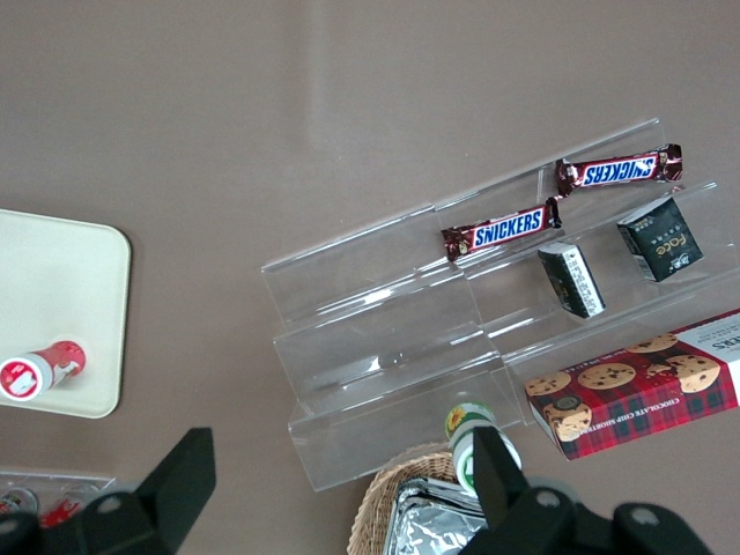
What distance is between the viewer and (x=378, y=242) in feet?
1.868

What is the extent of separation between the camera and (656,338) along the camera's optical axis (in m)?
0.475

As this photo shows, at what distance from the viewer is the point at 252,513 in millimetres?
617

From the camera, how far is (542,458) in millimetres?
606

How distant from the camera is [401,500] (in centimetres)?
54.0

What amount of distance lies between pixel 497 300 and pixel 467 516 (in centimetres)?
25.6

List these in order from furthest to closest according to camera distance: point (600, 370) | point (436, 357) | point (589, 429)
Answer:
point (436, 357) → point (600, 370) → point (589, 429)

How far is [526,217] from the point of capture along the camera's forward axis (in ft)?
1.655

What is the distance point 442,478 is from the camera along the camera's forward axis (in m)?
0.580

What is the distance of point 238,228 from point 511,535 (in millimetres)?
532

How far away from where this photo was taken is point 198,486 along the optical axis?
129mm

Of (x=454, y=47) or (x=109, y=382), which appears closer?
(x=454, y=47)

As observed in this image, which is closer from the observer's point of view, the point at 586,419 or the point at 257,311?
the point at 586,419

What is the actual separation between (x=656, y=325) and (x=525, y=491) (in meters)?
0.528

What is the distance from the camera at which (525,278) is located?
578 mm

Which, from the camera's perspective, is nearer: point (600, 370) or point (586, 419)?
point (586, 419)

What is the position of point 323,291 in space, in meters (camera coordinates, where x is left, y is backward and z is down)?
(0.068, -0.580, 0.023)

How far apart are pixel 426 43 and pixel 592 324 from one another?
0.379 meters

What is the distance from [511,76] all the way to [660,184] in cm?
21.4

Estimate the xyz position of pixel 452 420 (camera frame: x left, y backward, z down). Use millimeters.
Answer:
(-66, -403, 128)

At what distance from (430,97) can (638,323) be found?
357mm

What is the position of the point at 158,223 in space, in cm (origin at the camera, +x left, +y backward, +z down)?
(27.1, -57.2, -6.3)

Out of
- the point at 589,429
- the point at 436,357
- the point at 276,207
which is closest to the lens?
the point at 589,429
